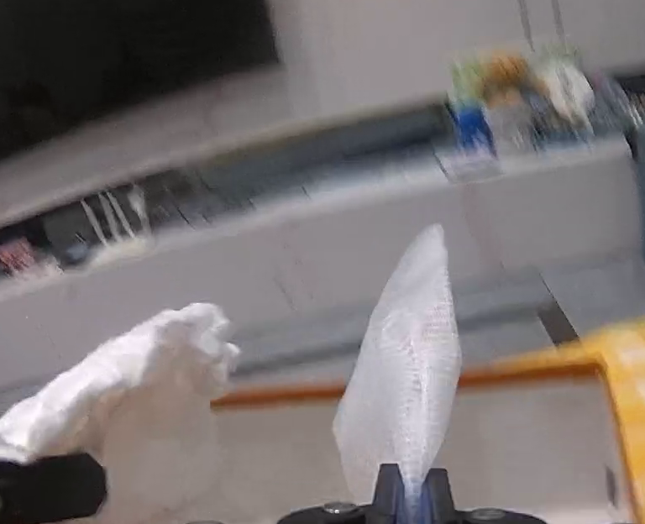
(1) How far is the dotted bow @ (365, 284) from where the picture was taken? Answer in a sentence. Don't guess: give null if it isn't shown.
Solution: null
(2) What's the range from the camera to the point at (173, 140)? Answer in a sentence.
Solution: The distance from the camera to the point at (173, 140) is 1.81 m.
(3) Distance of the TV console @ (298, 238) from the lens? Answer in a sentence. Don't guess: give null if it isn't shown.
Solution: From the viewpoint of this photo, the TV console @ (298, 238) is 1.63 m away.
